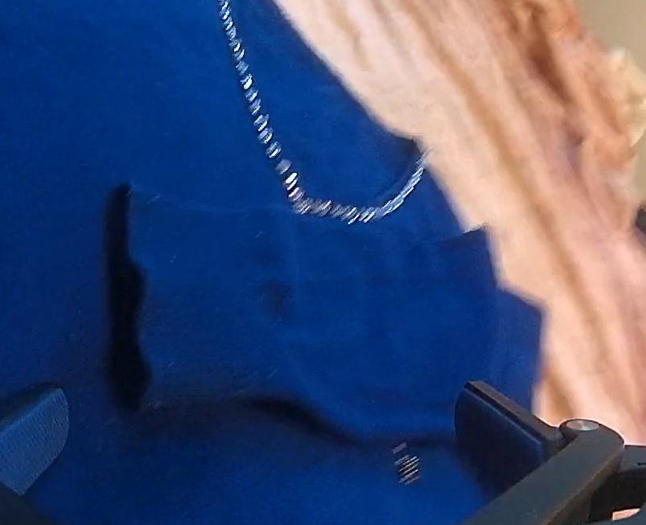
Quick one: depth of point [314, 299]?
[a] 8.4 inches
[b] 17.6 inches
[a]

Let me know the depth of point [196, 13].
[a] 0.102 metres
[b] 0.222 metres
[b]

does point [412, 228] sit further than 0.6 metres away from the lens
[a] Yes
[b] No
[b]

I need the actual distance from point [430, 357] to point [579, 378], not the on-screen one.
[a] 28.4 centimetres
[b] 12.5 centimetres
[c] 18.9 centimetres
[a]

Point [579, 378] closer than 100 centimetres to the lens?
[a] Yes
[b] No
[a]

